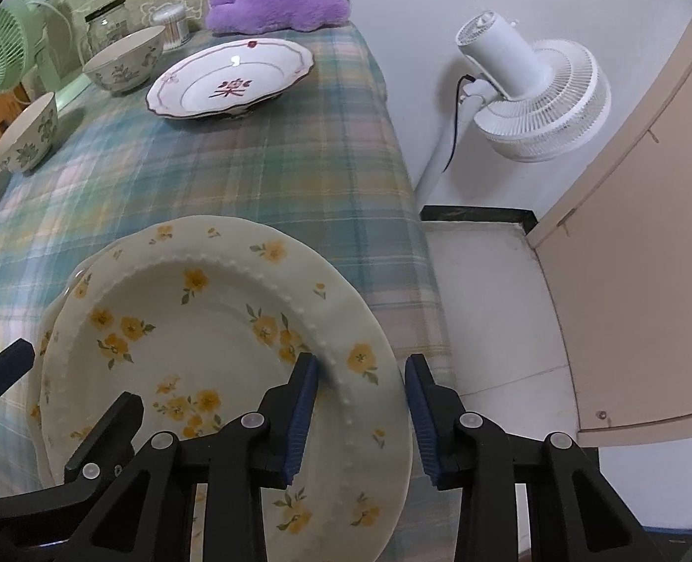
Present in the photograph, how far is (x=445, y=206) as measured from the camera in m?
1.03

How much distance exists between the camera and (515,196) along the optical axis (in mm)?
970

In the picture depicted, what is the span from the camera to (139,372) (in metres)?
0.13

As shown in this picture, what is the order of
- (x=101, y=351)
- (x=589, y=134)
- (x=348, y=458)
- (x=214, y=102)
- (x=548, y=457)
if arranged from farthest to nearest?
(x=589, y=134), (x=214, y=102), (x=101, y=351), (x=348, y=458), (x=548, y=457)

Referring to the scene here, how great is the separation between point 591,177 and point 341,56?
902mm

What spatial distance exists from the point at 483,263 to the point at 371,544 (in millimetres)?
1108

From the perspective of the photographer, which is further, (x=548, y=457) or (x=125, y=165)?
(x=125, y=165)

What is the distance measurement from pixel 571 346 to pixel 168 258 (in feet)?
4.03

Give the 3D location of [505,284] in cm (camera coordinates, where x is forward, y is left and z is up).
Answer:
(102.6, -59.3, -1.2)

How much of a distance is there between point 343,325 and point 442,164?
22.83 inches

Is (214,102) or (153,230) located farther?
(214,102)

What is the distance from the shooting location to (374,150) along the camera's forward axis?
9.27 inches

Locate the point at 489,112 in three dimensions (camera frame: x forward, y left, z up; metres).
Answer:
(0.445, -0.253, 0.305)

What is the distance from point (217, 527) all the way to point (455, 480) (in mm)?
59

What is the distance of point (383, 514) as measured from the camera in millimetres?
86

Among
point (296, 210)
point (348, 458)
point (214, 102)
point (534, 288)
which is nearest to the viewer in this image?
point (348, 458)

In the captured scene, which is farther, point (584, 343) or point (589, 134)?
point (584, 343)

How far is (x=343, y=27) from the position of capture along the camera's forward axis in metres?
0.37

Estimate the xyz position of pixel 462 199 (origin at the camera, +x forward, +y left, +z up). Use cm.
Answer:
(99.4, -40.7, 29.0)

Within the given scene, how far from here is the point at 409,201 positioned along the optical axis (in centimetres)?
21.9

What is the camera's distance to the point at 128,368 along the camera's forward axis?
5.14 inches

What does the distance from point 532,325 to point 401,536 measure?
41.98 inches

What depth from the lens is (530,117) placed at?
1.207 ft
